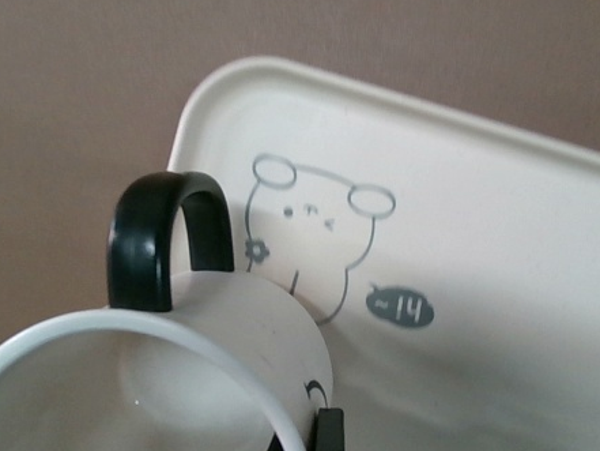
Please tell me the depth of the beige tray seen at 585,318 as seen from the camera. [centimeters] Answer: 20.3
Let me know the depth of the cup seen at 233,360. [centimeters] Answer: 12.2
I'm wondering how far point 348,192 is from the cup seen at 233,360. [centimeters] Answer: 10.9
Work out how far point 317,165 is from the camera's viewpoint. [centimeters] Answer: 21.6
